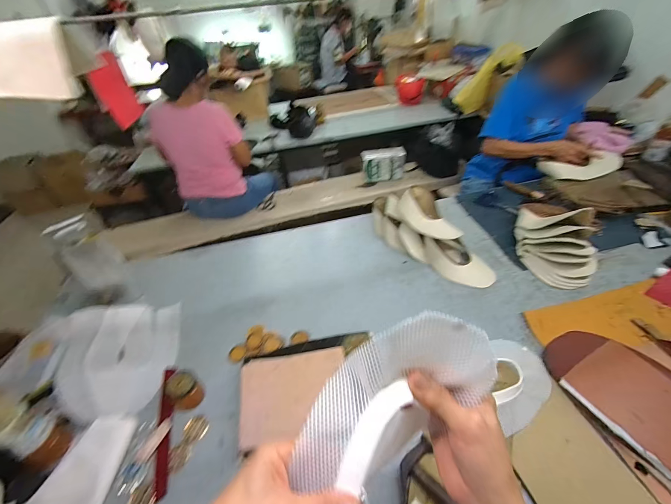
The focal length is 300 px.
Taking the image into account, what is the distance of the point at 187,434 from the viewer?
23.28 inches

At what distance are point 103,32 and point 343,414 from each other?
6.286ft

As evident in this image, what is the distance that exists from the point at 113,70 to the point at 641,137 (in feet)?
8.371

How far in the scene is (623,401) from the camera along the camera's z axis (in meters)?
0.551

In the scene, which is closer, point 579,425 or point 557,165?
point 579,425

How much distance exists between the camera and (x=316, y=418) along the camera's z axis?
27.0cm

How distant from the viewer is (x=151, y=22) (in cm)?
151.9

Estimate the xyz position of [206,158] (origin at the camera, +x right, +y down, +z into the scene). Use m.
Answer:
(-0.594, -0.432, 1.383)

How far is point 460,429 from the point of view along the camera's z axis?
0.817ft

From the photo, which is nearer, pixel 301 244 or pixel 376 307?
pixel 376 307

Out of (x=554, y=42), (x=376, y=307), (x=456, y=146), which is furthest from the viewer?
(x=456, y=146)

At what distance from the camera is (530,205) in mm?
1005

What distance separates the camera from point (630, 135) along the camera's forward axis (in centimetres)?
139.1

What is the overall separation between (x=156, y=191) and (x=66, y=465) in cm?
156.2

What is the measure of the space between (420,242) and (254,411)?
0.635 m

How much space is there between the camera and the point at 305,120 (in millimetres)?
1831

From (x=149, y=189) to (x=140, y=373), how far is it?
55.50 inches

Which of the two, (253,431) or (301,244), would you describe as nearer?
(253,431)

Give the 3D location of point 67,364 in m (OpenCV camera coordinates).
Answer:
(-0.596, 0.250, 0.667)

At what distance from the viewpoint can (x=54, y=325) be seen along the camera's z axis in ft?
2.422

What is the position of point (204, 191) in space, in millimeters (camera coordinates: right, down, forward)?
(-640, -295, 1465)

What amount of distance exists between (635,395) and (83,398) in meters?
1.071

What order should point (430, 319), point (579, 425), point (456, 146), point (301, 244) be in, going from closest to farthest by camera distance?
point (430, 319) < point (579, 425) < point (301, 244) < point (456, 146)
